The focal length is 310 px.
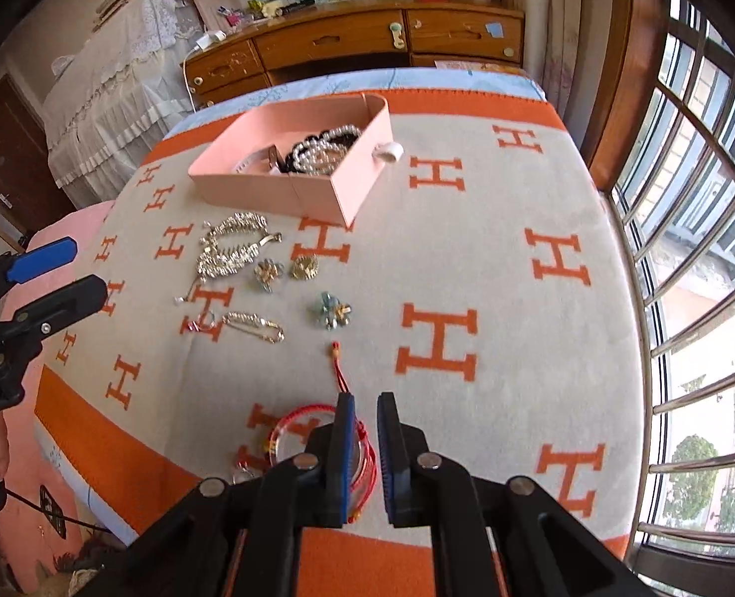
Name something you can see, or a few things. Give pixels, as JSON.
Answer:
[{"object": "red bracelet", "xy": [304, 427]}]

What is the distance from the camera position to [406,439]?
0.088m

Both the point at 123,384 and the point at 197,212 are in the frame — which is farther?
the point at 197,212

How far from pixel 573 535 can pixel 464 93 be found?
0.419m

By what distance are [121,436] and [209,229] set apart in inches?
8.20

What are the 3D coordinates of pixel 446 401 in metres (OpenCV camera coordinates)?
(0.044, 0.056, 0.156)

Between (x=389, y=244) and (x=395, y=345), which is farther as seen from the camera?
(x=389, y=244)

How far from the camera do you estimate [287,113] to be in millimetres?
287

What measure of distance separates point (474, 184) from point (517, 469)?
209 mm

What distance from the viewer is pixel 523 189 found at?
218 millimetres

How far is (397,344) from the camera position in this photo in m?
0.177

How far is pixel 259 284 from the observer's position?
0.708 ft

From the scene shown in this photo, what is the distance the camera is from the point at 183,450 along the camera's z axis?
0.540 ft

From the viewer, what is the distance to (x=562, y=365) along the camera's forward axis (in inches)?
5.96

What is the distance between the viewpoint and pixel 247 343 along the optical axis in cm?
19.4

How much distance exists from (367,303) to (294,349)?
0.178ft

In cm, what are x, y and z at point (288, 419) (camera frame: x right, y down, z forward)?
(-4.6, 7.0, 16.3)

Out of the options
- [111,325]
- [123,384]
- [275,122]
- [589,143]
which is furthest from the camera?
[589,143]
